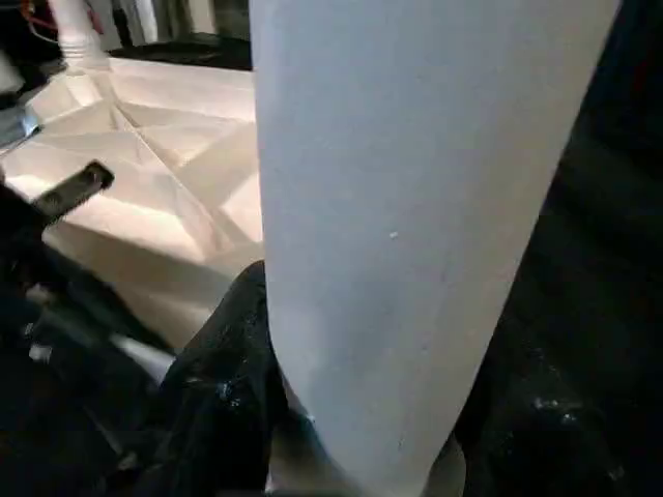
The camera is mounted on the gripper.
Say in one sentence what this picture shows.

A smooth, pale, tapered leg-like piece is held between dark gripper fingers in front of a cream-coloured ribbed panel.

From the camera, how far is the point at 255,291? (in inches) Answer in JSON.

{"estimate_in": 3.1}

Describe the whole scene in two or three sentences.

A long, pale, rounded piece fills the middle of the view, with glossy black gripper fingers on either side of its lower end. Behind it on the left is a cream-coloured panel with crossing raised ribs and a pale upright post at its far corner. The right side is very dark, and there is some blurry clutter at the left edge.

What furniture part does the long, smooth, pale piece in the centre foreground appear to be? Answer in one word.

Leg

